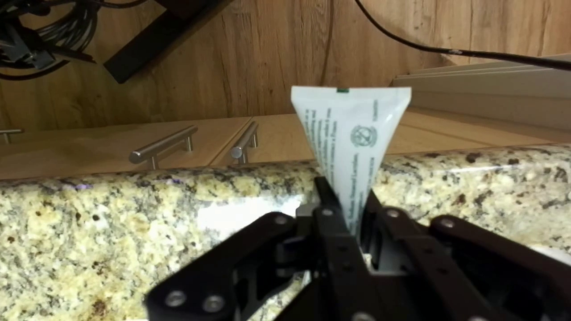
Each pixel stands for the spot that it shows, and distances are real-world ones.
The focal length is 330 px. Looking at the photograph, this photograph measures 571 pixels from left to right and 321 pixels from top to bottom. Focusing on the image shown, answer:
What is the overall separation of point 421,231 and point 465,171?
9.8 centimetres

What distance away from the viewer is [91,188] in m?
0.20

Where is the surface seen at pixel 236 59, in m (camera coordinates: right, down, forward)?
(-0.155, -0.324, 1.033)

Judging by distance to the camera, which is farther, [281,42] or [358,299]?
[281,42]

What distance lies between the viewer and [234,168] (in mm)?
209

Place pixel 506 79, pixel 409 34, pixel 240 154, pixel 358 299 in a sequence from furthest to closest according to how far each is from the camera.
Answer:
pixel 409 34 → pixel 506 79 → pixel 240 154 → pixel 358 299

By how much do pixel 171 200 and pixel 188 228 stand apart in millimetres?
21

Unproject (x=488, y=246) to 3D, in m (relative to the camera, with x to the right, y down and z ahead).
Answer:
(0.066, 0.028, 0.107)

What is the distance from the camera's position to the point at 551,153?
0.660ft

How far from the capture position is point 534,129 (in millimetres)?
484

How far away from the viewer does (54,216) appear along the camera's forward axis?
20.5 cm

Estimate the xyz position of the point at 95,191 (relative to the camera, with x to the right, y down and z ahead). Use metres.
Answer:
(-0.118, 0.018, 0.204)

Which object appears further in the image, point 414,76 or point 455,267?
point 414,76

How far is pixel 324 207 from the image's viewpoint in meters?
0.13

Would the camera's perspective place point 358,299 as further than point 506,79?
No

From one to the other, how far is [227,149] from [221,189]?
0.27 meters

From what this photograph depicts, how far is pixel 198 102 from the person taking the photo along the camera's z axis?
1.06m

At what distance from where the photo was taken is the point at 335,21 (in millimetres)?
1004

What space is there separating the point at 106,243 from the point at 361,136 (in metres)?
0.17

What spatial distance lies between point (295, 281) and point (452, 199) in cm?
11.2

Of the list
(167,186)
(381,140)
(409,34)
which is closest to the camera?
(381,140)

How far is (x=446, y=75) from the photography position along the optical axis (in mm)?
705

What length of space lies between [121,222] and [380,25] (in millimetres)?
998
